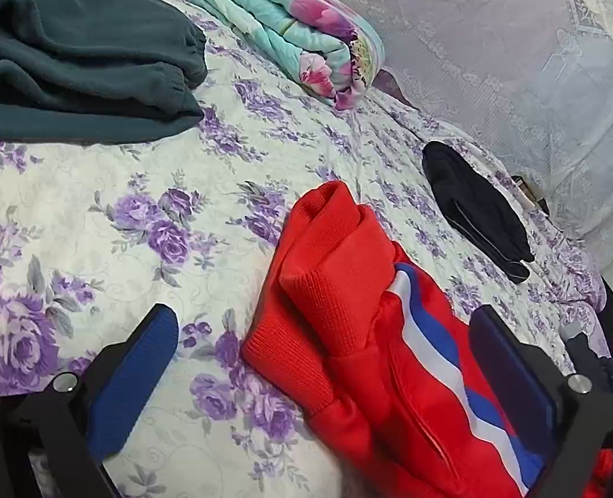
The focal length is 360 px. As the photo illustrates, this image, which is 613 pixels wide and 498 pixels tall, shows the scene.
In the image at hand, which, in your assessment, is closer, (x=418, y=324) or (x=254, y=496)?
(x=254, y=496)

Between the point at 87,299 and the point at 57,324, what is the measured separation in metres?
0.014

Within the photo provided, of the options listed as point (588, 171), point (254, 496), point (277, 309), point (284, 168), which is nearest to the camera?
point (254, 496)

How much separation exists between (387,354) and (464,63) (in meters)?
0.847

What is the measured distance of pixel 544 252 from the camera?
79.8 centimetres

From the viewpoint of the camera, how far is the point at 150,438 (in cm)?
8.0

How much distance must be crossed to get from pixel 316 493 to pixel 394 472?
31 mm

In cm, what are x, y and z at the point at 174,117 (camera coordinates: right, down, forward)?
(-7.9, -7.6, 18.9)

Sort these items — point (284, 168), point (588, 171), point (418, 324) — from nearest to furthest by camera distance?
point (418, 324), point (284, 168), point (588, 171)

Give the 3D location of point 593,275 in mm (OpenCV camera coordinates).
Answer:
(869, 109, 815)

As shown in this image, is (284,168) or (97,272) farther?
(284,168)

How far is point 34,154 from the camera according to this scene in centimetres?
10.8

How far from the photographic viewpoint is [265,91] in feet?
1.057

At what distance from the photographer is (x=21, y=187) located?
9.7 cm

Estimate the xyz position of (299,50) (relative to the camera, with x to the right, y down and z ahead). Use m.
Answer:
(-0.012, -0.256, 0.409)

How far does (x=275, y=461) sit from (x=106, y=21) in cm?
23.1

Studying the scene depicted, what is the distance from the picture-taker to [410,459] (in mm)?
109

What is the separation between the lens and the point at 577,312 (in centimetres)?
77.3

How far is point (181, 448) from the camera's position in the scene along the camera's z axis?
0.276ft

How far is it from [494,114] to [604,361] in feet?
2.204

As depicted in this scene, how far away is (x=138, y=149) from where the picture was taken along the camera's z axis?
0.160 meters

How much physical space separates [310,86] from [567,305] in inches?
35.06

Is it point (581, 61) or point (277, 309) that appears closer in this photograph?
point (277, 309)
